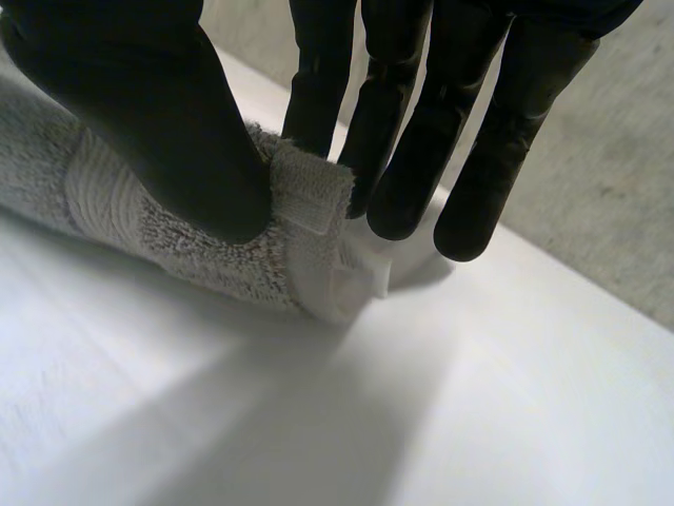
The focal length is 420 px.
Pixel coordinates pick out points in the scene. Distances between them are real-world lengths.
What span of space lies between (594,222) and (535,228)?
0.231ft

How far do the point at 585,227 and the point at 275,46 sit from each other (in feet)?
1.84

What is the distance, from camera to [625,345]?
1.293 ft

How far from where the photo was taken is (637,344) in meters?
0.41

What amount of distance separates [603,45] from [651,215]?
0.21 meters

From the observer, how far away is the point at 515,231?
1.917ft

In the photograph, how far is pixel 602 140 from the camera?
0.51m

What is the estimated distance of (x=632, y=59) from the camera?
1.570ft

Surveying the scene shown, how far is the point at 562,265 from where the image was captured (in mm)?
557

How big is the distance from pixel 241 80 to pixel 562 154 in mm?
482

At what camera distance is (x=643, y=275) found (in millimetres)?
523

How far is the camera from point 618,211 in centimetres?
52.0

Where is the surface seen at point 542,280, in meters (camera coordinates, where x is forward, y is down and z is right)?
(0.462, 0.035, 0.235)

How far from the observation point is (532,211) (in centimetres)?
57.0

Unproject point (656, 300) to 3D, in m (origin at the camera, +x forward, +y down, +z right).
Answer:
(0.522, 0.065, 0.411)

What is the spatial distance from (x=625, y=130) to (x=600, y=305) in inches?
8.43

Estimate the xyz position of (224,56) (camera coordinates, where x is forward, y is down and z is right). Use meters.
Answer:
(0.745, -0.349, -0.196)

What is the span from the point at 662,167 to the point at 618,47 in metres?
0.15
